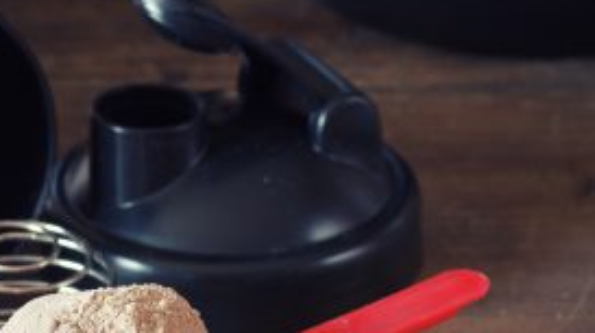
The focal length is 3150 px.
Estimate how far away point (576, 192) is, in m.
0.918
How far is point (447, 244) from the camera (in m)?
0.893
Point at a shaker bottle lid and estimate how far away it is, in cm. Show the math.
Location: (240, 179)
Endpoints: (105, 92), (402, 284)
Size in the image = √((402 − 105)² + (284 − 92)²) = 354 px
Physical size ≈ 9.5 cm
Depth = focal length × physical size ÷ size in the image = 3150 × 9.5 ÷ 354 = 84.5 cm
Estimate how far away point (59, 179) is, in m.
0.879
